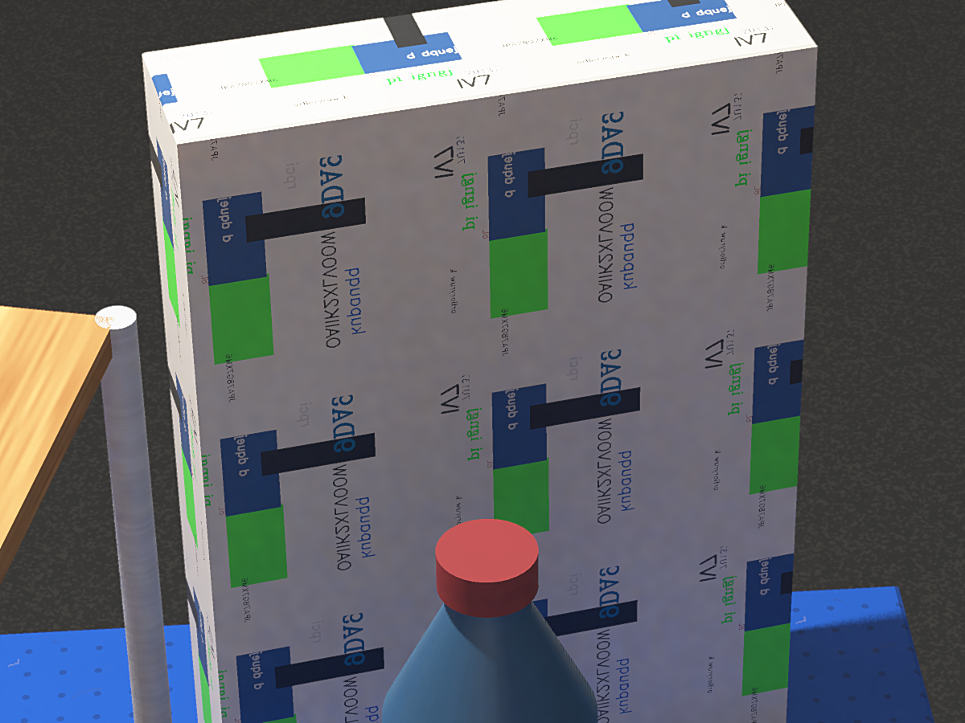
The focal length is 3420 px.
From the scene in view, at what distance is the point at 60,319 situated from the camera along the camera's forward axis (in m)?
0.989

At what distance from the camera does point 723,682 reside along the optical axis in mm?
1210

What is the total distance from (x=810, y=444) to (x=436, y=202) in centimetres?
154.4

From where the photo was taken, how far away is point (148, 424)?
2.616 meters

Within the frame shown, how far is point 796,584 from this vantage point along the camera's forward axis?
8.018ft

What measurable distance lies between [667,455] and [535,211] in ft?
0.375

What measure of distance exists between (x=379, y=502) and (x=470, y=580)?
5.70 inches

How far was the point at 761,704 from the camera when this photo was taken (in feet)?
4.006

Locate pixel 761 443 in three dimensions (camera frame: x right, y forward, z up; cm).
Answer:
(9.4, 115.3, -2.8)

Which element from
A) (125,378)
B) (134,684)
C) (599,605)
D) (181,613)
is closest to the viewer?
(125,378)

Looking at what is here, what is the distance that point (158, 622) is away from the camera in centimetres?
105.0

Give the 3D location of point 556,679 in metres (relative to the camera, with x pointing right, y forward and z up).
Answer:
(0.022, 1.010, -0.094)

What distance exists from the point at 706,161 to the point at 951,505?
1.470m

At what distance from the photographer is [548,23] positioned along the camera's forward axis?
1082mm

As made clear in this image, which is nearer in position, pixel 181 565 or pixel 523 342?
pixel 523 342

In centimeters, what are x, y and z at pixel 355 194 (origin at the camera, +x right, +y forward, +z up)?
(-3.9, 105.4, 5.2)

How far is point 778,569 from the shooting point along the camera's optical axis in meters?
1.187

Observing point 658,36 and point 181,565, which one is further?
point 181,565

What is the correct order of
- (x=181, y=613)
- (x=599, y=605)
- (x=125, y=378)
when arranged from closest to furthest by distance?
(x=125, y=378) → (x=599, y=605) → (x=181, y=613)

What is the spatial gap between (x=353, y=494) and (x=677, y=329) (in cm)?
11.9

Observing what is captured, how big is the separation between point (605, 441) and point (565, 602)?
0.067 metres

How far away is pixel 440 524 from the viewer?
1136 mm
